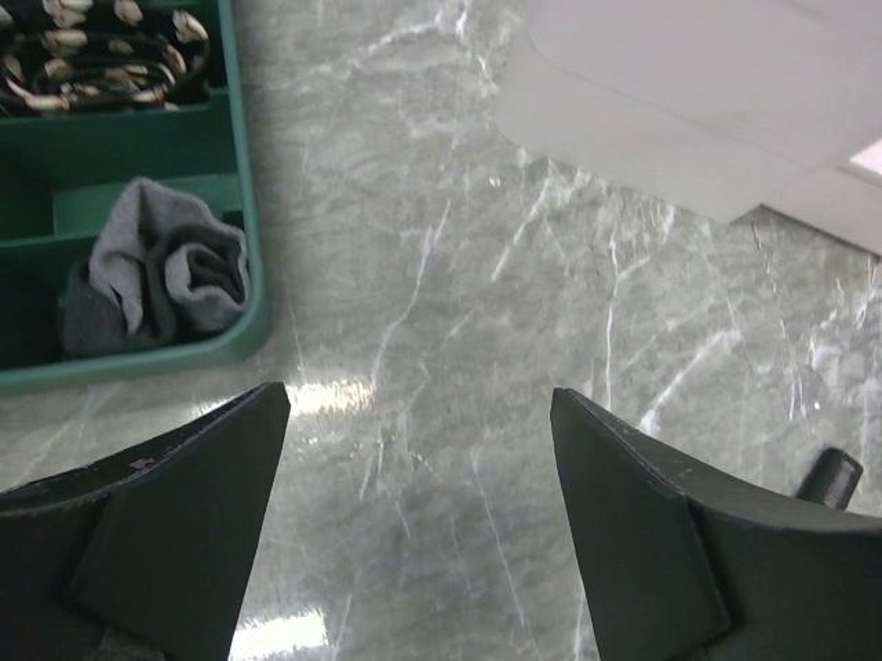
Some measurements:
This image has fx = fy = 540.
Q1. Please report the left/right offset of the green compartment tray located at (x=65, y=165) from the gripper. Reply in plain English.
A1. The off-center distance of the green compartment tray located at (x=65, y=165) from the gripper centerline is 19.3 centimetres left.

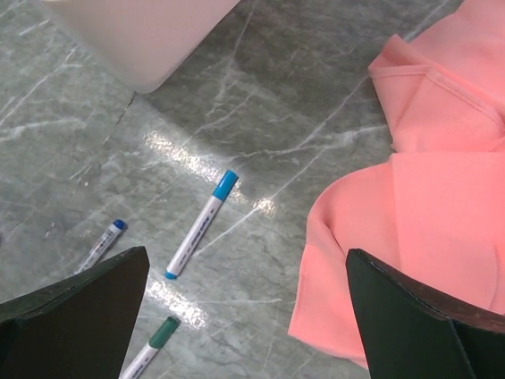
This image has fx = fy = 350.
Q2. Please report the left/right offset of the blue-capped pen located at (x=229, y=179) from the gripper. Reply in plain English.
A2. The off-center distance of the blue-capped pen located at (x=229, y=179) from the gripper centerline is 2.4 centimetres left.

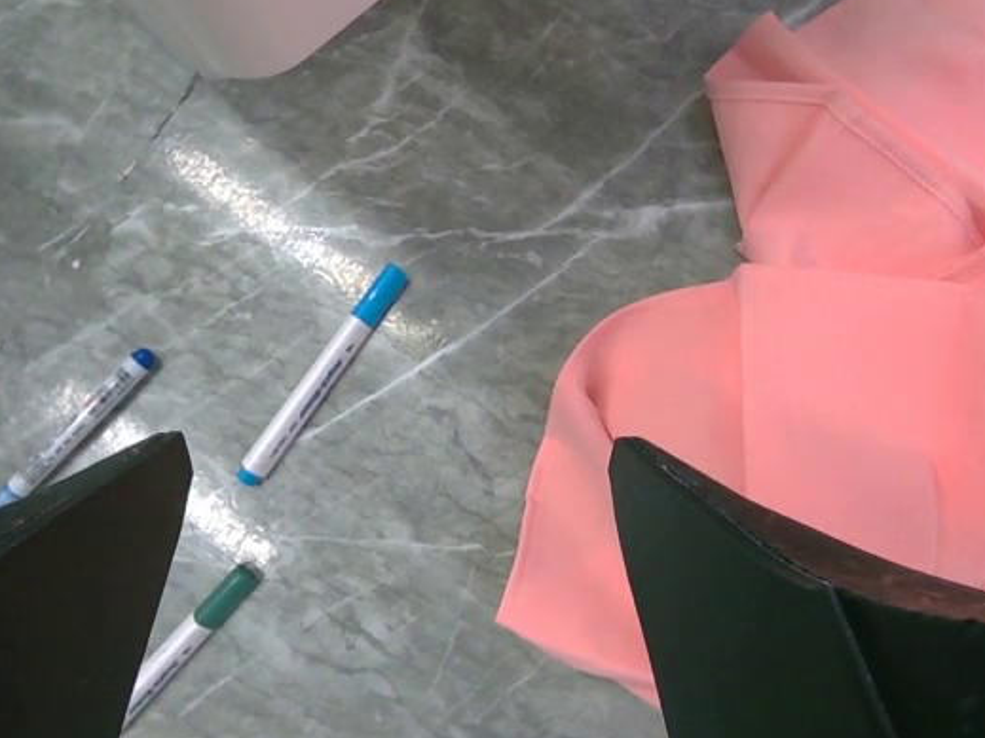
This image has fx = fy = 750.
Q3. Please report the left/right offset of the pink cloth located at (x=834, y=382) from the gripper. Reply in plain English.
A3. The off-center distance of the pink cloth located at (x=834, y=382) from the gripper centerline is 16.5 centimetres right.

